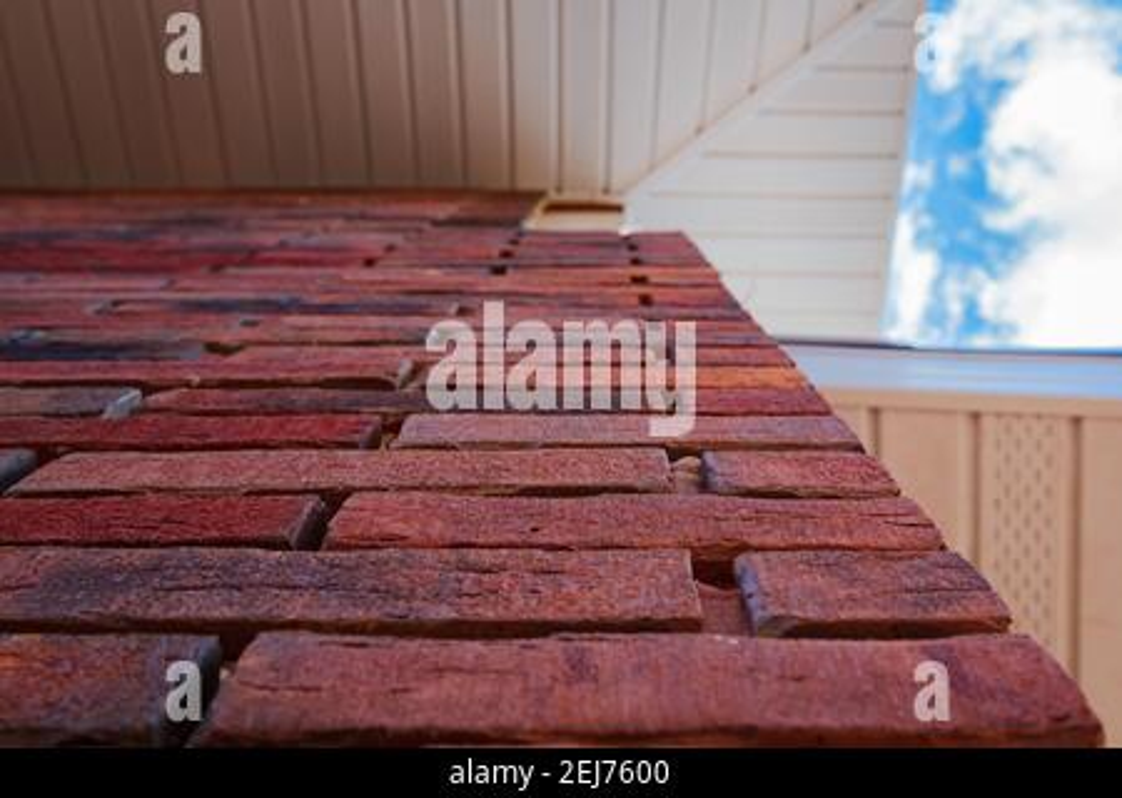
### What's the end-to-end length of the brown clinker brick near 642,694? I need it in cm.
21.5

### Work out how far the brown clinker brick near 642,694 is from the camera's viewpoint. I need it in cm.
35.1

